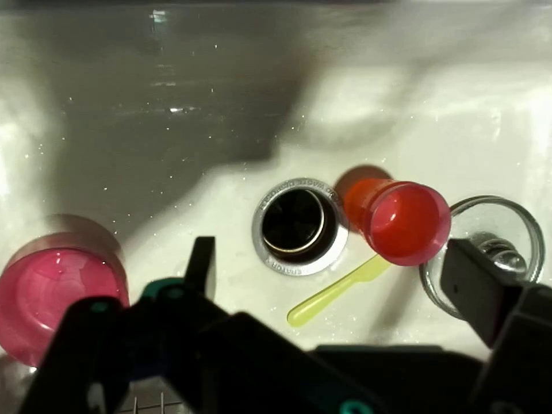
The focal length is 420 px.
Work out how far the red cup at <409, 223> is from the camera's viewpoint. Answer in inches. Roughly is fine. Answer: 16 in
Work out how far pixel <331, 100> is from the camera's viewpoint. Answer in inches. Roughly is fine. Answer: 18 in
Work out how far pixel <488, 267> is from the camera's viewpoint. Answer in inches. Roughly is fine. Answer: 5 in
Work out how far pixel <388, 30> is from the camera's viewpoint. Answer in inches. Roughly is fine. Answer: 18 in
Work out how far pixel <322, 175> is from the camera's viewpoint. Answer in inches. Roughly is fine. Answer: 19 in
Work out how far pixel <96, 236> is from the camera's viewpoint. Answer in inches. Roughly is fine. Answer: 16 in
